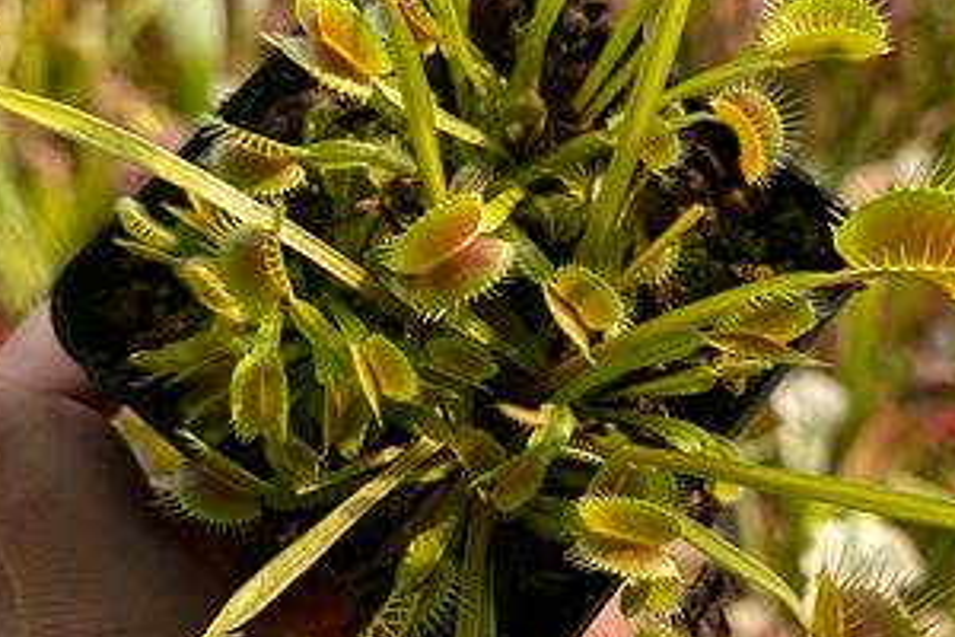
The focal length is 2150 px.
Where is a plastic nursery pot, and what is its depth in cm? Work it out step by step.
Location: (523, 562)
Edges: (116, 396), (829, 237)
Size in the image = √((829 - 116)² + (396 - 237)²) = 731 px
Actual size ≈ 10.9 cm
Distance = focal length · actual size / size in the image = 2150 · 10.9 / 731 = 32.1 cm
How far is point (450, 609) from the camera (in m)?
0.299
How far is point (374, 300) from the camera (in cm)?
29.8
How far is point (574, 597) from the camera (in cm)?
30.4
